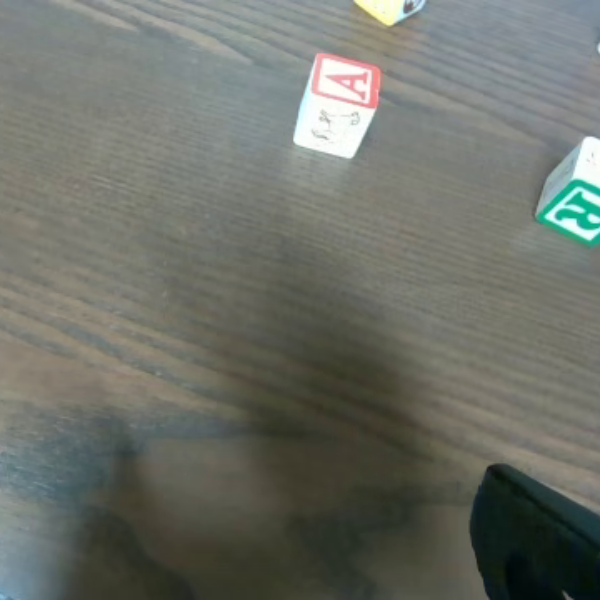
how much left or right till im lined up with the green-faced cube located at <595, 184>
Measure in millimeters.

Right: 158 mm

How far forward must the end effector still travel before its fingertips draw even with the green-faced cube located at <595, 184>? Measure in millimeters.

154 mm

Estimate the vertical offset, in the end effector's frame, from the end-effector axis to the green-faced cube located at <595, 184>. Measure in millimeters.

Up: 17 mm

